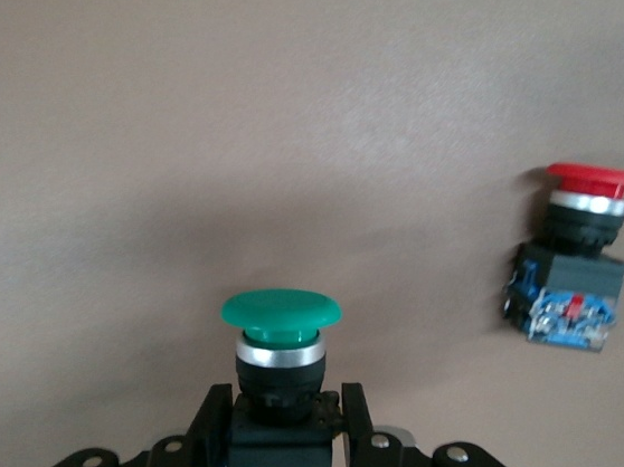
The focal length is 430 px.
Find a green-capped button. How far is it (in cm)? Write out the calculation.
Location: (281, 318)
Opposite edges: (223, 318), (339, 318)
Span in the image = 339 − 223 = 116 px
Real span ≈ 3.7 cm
Depth = focal length × real span ÷ span in the image = 430 × 3.7 ÷ 116 = 13.7 cm
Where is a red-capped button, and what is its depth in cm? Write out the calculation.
Location: (578, 179)
Opposite edges: (596, 194), (600, 166)
Span in the image = √((600 − 596)² + (194 − 166)²) = 28 px
Real span ≈ 1.1 cm
Depth = focal length × real span ÷ span in the image = 430 × 1.1 ÷ 28 = 16.9 cm
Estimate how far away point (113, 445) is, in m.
0.223
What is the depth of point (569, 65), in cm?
19.0
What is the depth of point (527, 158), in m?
0.197
